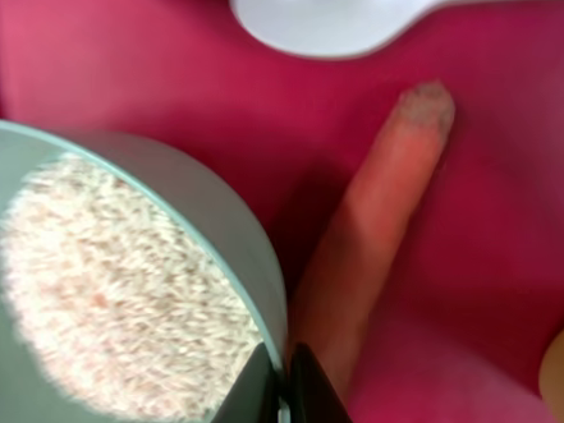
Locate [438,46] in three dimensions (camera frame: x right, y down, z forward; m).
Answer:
(0.047, -0.050, 0.126)

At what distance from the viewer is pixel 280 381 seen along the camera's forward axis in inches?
3.14

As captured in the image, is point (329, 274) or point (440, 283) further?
point (440, 283)

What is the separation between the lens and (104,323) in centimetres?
12.6

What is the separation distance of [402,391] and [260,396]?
11.7 cm

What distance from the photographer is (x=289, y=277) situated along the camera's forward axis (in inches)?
5.83

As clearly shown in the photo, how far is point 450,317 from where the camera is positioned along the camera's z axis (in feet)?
0.505

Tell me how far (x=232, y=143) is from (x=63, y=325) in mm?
77

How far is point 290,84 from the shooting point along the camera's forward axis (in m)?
0.129

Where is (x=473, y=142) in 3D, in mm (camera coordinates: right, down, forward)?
(63, -23, 135)

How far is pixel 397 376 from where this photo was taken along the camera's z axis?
0.162 m

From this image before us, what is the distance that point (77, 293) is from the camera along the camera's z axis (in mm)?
124

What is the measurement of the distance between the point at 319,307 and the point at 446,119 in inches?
2.62

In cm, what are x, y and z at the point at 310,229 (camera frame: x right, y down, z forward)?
(1.0, 0.6, 14.3)

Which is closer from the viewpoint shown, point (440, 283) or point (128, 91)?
point (128, 91)

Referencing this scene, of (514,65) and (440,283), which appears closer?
(514,65)

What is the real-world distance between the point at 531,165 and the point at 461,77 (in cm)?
3.9

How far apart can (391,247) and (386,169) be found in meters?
0.023

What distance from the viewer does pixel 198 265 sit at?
118 millimetres

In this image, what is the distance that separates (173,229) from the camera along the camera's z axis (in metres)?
0.117

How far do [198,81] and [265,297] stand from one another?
7.3 centimetres
